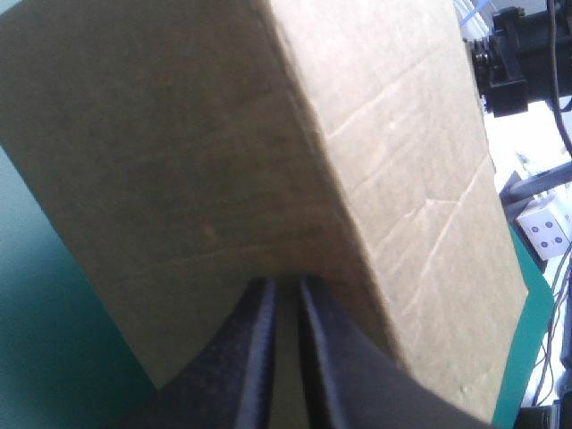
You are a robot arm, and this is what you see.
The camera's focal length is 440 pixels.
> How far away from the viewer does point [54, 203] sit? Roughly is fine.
138 millimetres.
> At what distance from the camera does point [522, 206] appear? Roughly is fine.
756 millimetres.
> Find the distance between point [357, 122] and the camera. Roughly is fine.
112 millimetres.
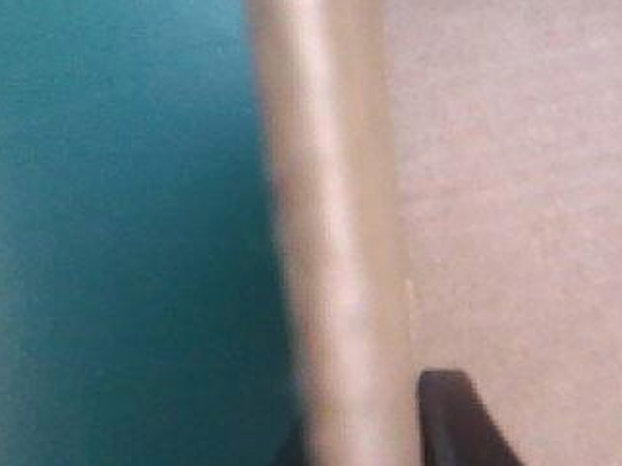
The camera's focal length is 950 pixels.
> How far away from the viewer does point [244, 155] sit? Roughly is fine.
197 millimetres.
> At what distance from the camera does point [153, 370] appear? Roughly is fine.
203 millimetres.
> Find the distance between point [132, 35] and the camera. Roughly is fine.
193 millimetres.
